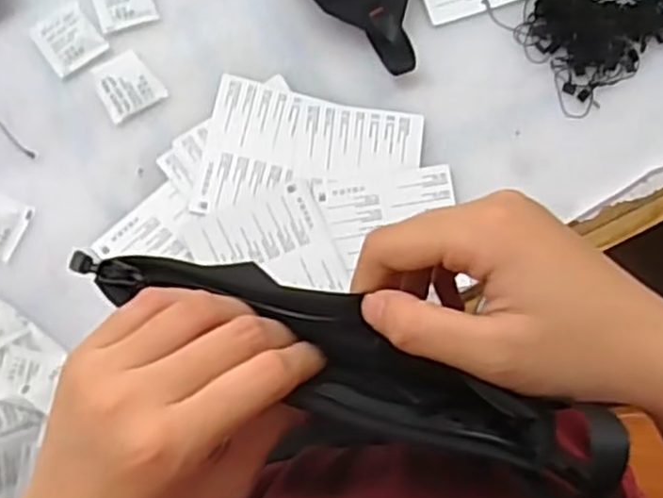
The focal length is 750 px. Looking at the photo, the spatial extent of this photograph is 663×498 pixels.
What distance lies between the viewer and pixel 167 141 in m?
0.55

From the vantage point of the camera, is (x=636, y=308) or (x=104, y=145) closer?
(x=636, y=308)

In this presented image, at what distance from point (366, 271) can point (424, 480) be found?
3.61 inches

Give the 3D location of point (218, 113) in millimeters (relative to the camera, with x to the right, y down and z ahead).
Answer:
(-79, -96, 550)

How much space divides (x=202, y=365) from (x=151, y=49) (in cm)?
35.4

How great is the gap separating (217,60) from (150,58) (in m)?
0.05

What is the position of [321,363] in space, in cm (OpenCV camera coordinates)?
(-0.3, 4.4, 29.0)

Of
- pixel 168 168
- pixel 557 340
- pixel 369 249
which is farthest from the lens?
pixel 168 168

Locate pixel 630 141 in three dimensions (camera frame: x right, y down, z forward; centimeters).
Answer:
(23.0, -8.3, 55.4)

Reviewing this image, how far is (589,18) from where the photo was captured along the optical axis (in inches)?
21.27

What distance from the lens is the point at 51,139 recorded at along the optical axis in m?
0.55

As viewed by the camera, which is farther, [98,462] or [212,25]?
[212,25]

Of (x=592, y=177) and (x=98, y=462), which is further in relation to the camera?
(x=592, y=177)

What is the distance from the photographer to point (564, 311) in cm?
25.0

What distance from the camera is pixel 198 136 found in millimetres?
549

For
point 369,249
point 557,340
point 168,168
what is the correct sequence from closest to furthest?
point 557,340 < point 369,249 < point 168,168

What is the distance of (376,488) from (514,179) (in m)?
0.31

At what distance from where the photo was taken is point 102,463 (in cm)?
25.7

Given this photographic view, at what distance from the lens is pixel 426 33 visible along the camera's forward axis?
55.8cm

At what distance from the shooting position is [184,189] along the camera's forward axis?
54.6 centimetres

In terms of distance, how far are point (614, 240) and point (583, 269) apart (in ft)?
1.02

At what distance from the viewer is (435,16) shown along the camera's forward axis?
0.56 metres

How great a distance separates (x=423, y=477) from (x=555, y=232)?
0.378ft
